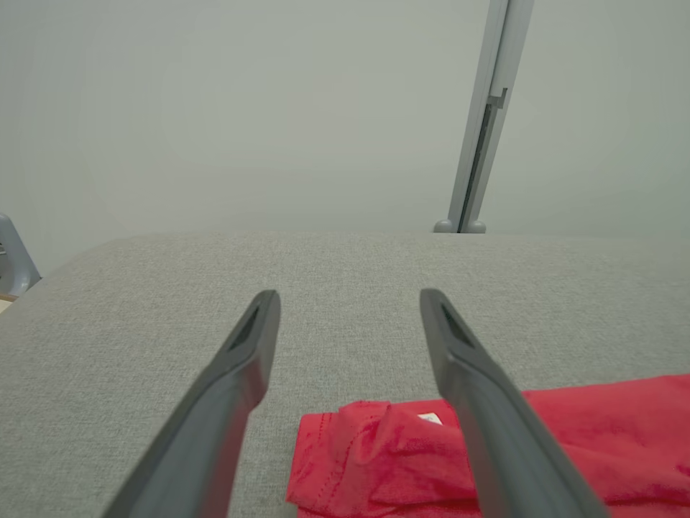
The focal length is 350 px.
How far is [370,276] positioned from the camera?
339mm

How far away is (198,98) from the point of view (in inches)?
25.60

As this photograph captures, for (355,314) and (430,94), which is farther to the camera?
(430,94)

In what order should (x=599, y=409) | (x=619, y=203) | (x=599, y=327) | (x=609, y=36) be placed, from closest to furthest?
1. (x=599, y=409)
2. (x=599, y=327)
3. (x=609, y=36)
4. (x=619, y=203)

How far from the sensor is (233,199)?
75.1 centimetres

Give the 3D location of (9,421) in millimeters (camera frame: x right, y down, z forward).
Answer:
(-206, 100, 208)

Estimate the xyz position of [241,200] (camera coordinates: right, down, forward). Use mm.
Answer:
(-216, -122, 751)

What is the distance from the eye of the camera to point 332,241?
42.1cm

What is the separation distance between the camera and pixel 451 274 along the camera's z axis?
341mm

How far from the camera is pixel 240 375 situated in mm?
73

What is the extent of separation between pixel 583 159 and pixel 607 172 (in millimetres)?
67

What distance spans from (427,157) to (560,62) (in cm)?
28.0

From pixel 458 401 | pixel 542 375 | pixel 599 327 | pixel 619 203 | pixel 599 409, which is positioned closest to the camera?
pixel 458 401

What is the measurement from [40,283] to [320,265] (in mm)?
293

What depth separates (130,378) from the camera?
0.762ft

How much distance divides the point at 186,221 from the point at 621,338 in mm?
774

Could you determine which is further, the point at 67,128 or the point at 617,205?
the point at 617,205

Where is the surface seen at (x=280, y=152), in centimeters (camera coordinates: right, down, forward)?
(-12.6, -20.8, 70.0)

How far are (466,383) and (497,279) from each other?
0.288 metres

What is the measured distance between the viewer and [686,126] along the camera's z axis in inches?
25.72

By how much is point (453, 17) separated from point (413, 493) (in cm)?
68.3

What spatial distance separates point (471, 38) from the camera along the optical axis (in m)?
0.599

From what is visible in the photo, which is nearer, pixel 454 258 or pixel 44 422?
pixel 44 422
